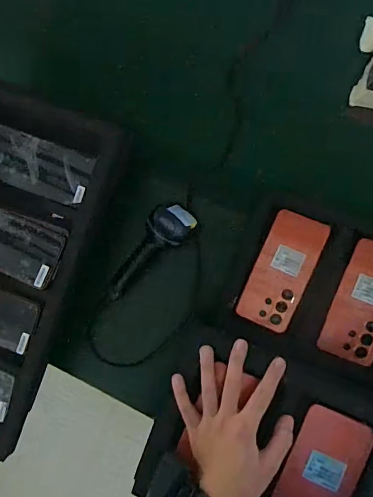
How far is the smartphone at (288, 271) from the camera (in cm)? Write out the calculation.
Edges: (307, 217), (258, 324)
Actual size parallel to the image plane ≈ 17.9 cm
Size in the image = sqrt((307 - 258)^2 + (324 - 217)^2) = 118 px
Focal length ≈ 410 px
Depth = focal length * actual size / size in the image = 410 * 17.9 / 118 = 62.2 cm
